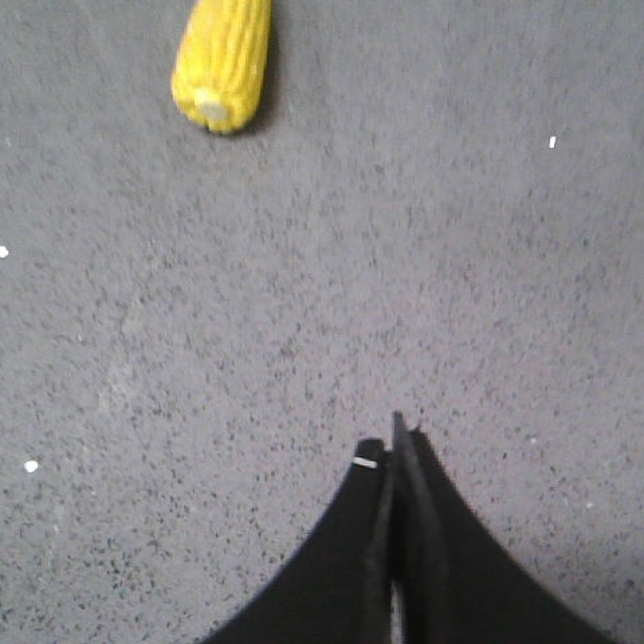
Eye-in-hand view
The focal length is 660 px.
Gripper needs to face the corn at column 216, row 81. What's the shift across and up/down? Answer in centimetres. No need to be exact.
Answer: Left by 10 centimeters and up by 6 centimeters.
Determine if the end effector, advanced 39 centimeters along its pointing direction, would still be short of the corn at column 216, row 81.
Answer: No.
